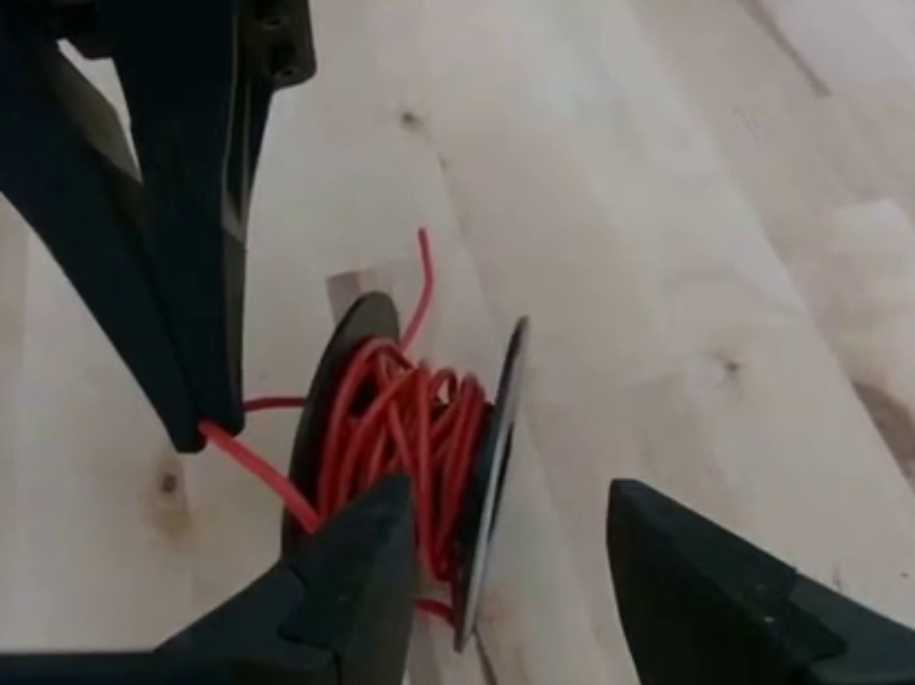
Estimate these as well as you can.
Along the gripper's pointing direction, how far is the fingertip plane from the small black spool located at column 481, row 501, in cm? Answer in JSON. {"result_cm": 3.2}
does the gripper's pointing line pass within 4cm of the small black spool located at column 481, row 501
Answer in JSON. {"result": true}
